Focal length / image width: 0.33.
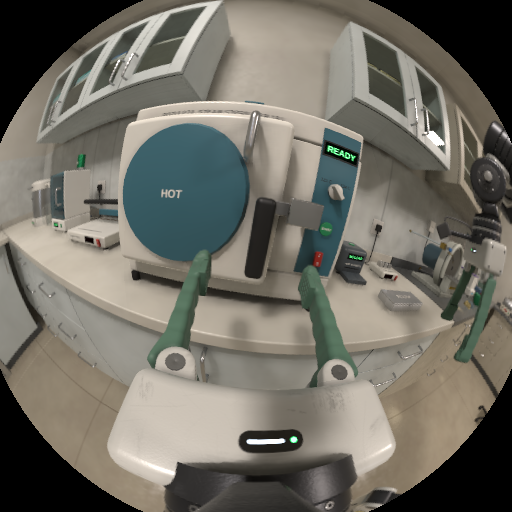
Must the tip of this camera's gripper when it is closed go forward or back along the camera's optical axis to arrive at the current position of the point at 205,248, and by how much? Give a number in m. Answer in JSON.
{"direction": "forward", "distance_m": 0.076}

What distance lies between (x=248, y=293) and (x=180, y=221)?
19.8 cm

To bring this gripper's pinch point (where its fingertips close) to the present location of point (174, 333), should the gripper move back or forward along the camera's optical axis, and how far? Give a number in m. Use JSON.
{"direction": "back", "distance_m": 0.102}

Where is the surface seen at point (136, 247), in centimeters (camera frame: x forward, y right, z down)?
(26.1, -22.4, -1.6)

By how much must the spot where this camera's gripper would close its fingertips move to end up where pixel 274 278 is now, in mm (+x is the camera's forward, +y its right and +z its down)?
(154, 36, 27)

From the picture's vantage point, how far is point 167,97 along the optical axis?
0.436m

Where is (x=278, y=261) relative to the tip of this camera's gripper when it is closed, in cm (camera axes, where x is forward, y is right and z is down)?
(14.0, 4.2, -0.7)

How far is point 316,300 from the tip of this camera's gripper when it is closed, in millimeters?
71

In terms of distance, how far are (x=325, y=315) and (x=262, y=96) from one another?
0.902 meters

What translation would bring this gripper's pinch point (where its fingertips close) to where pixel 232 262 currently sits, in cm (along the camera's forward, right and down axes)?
(9.3, -3.9, -0.7)

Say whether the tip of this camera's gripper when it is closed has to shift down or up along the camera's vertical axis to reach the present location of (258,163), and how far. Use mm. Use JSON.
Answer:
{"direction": "up", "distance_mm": 147}

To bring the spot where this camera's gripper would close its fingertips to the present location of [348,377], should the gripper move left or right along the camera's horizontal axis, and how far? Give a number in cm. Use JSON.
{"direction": "right", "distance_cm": 4.4}

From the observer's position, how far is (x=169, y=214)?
0.743 feet

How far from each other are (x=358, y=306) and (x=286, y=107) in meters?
0.861

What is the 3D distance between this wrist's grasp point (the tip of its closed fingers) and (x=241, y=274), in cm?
10.5

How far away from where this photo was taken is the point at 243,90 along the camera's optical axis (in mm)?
525

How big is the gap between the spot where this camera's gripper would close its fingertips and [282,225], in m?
0.141

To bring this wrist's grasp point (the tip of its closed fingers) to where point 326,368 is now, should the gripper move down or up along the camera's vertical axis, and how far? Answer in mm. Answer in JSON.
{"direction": "down", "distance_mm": 37}

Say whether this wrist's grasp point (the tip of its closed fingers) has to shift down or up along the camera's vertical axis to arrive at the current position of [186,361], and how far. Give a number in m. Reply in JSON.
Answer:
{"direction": "down", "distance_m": 0.028}

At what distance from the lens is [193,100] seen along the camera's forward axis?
50.0 cm
